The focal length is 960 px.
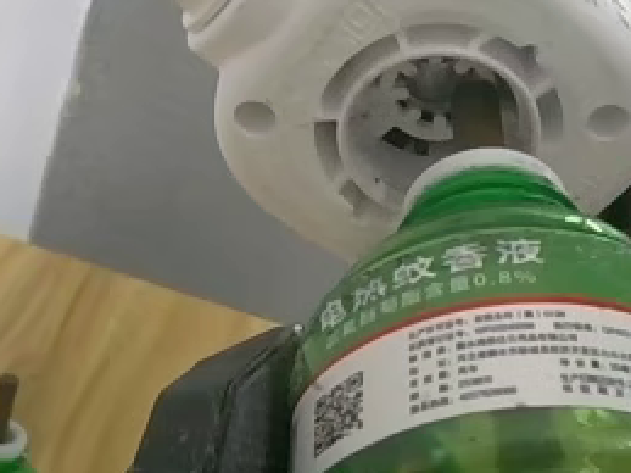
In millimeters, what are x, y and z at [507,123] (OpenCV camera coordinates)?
(27, -15, 130)

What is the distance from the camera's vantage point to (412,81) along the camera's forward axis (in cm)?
13.0

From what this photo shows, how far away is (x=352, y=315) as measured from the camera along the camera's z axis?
0.084 metres

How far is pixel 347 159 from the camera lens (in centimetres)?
13.3

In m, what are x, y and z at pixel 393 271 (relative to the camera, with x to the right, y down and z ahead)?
(0.007, 0.003, 0.084)

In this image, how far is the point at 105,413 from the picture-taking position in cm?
44.6

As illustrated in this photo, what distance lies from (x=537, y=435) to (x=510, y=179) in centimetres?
4.2

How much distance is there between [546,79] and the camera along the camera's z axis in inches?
4.81

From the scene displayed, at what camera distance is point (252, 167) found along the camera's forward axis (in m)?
0.133

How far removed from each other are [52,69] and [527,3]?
626mm

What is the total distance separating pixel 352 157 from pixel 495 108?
0.021 m

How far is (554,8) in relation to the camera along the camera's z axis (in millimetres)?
115

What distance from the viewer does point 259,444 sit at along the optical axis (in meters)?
0.079

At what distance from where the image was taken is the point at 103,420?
1.442 feet

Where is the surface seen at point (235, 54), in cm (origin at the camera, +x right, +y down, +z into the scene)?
(-1.0, -2.3, 12.3)

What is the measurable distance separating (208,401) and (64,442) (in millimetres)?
357
